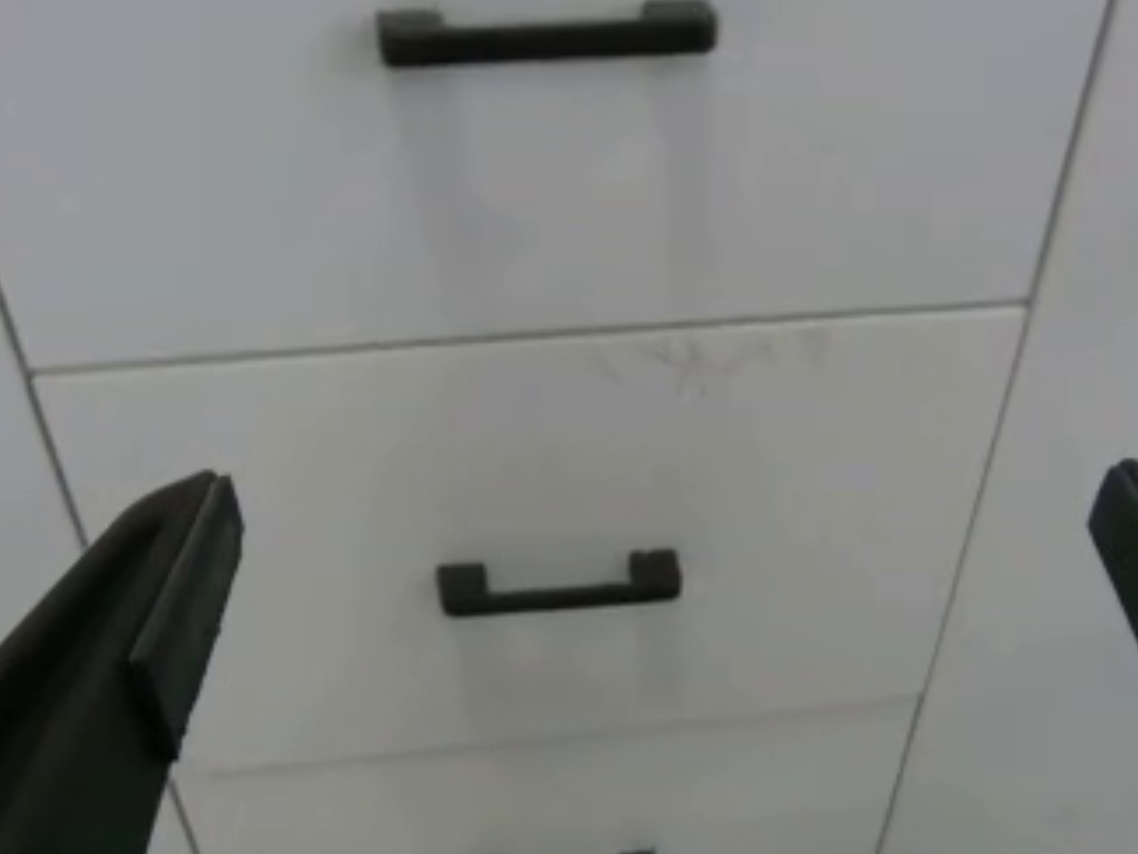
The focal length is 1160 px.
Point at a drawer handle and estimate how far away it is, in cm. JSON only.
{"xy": [677, 22], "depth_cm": 34.7}
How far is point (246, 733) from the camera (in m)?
0.522
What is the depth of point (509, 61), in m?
0.347
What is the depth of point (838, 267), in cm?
42.7
